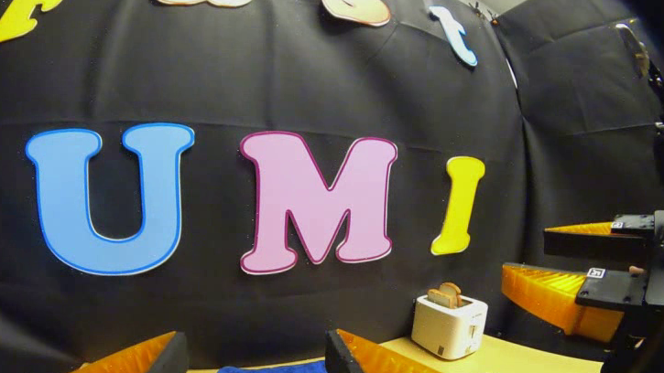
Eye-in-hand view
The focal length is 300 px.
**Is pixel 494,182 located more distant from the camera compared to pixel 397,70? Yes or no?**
yes

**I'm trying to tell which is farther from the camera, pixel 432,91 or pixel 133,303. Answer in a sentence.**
The farther one is pixel 432,91.

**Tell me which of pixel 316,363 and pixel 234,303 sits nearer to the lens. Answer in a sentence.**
Pixel 234,303 is closer.

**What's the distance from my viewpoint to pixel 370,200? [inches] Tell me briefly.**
Estimated at 23.8 inches.

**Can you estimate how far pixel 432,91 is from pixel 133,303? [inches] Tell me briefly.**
approx 34.7 inches

